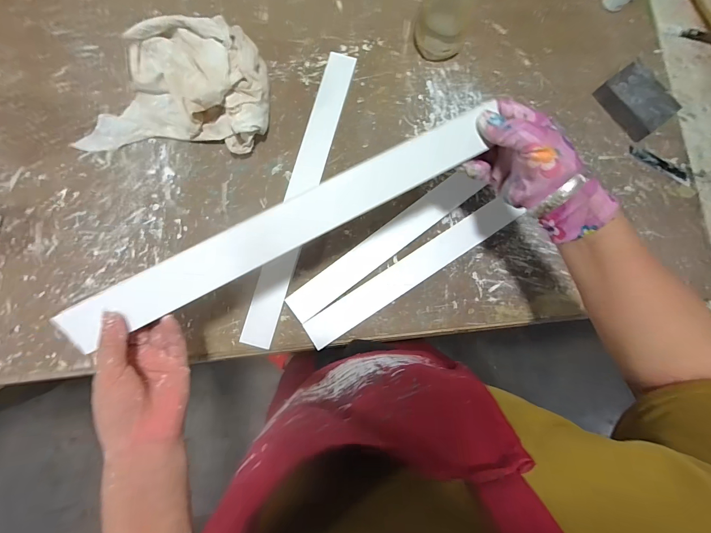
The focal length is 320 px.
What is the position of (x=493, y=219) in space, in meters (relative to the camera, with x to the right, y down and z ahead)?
(0.190, -0.064, 0.438)

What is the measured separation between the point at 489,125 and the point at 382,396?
0.260m

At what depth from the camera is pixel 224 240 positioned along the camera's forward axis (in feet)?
0.895

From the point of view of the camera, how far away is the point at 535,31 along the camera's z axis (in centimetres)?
50.7

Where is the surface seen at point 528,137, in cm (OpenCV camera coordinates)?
(15.4, -11.5, 28.3)

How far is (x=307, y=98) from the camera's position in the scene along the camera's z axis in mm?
473

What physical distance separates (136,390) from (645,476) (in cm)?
33.9

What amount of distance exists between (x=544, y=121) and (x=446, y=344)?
1.295m

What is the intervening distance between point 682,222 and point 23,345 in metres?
0.944

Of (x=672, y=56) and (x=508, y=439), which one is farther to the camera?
(x=672, y=56)

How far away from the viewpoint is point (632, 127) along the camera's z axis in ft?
1.569

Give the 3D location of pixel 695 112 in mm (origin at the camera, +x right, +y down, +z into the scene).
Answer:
(565, -256, 527)

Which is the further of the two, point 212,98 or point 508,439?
point 212,98

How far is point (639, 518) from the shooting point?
148mm

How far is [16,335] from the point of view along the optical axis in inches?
16.45

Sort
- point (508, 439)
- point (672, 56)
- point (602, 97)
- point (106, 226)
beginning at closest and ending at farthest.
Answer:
point (508, 439) < point (106, 226) < point (602, 97) < point (672, 56)

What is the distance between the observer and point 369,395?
25.3 cm

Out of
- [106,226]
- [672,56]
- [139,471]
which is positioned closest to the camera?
[139,471]

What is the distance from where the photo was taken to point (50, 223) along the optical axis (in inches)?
17.24

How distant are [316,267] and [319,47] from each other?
0.338 m

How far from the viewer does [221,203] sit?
0.449m

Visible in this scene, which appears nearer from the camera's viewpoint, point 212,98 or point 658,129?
point 212,98

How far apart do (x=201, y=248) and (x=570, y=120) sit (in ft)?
1.812
